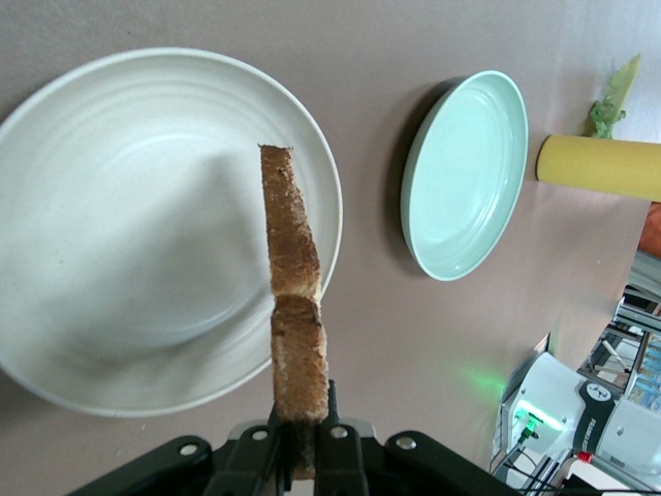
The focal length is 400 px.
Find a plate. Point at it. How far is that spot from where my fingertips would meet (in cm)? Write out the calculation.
Where the fingertips would meet: at (308, 403), depth ≈ 16.4 cm
Plate: at (136, 299), depth ≈ 21.6 cm
Ahead = object depth - fingertip depth = 21.6 - 16.4 = 5.2 cm
Right of the fingertips ≈ -9.7 cm
Down from the fingertips ≈ -3.7 cm
Straight-line distance = √(ahead² + right² + down²) = √(5.2² + (-9.7)² + (-3.7)²) = 11.6 cm
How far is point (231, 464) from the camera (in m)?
0.10
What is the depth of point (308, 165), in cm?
25.8
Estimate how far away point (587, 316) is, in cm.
100.9
